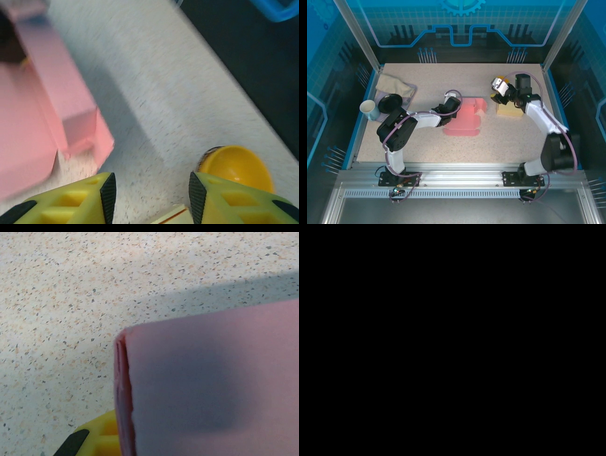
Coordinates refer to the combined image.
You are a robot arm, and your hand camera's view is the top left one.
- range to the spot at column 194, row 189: 8.5 centimeters
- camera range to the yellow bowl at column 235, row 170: 27.3 centimeters
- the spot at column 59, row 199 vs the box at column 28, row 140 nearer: the spot at column 59, row 199
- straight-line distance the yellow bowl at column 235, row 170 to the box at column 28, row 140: 30.0 centimeters
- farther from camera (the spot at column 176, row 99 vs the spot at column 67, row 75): the spot at column 176, row 99
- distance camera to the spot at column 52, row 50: 20.2 centimeters
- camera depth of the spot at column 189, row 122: 34.8 centimeters
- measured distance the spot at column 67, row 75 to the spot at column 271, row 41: 39.3 centimeters
